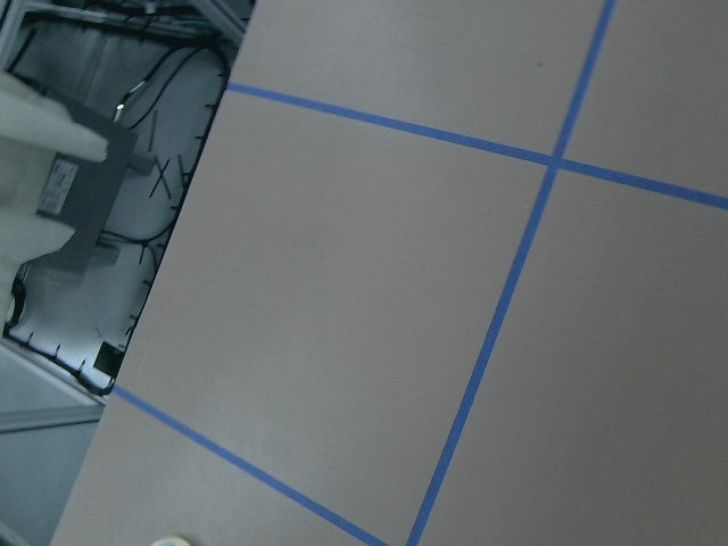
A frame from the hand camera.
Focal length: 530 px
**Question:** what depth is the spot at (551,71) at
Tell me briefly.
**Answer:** Around 50.8 cm.

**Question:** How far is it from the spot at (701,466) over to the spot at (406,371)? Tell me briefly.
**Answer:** They're about 25.5 cm apart.

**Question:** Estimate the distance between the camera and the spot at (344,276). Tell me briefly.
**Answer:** Its depth is about 55.5 cm.

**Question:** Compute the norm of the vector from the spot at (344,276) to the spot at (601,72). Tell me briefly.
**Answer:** Around 31.5 cm, point to point.

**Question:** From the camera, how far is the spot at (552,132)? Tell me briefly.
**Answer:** 50.0 cm, roughly.

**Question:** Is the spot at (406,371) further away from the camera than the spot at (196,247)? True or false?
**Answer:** False

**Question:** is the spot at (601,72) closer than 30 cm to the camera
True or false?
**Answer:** False

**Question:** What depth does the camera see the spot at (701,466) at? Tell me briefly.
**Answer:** Depth: 42.1 cm.

